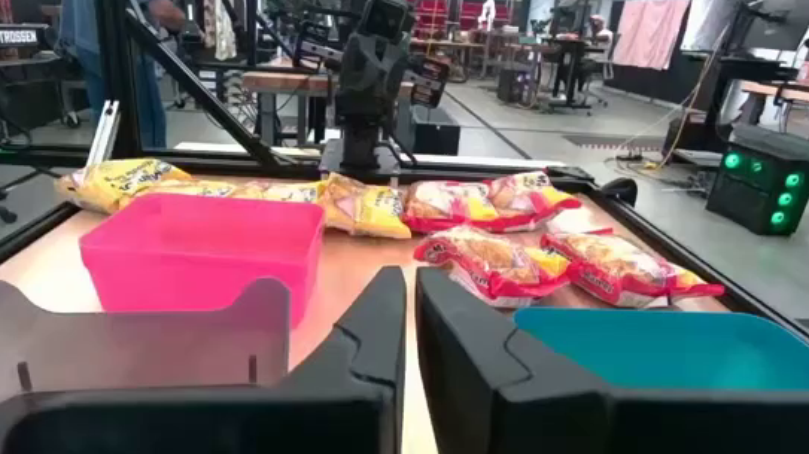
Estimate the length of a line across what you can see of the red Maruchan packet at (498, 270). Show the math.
True size ≈ 13.0 cm
Edge pixels: (420, 245), (554, 289)
Apparent size = sqrt((554 - 420)^2 + (289 - 245)^2) = 141 px
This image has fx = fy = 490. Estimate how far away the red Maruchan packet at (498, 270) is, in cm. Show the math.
Depth = focal length * true size / apparent size = 490 * 13.0 / 141 = 45.2 cm
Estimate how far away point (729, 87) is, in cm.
379.1
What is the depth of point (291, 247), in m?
0.50
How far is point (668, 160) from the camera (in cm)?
425.1
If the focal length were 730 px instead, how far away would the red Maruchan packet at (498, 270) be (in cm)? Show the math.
Depth = focal length * true size / apparent size = 730 * 13.0 / 141 = 67.3 cm
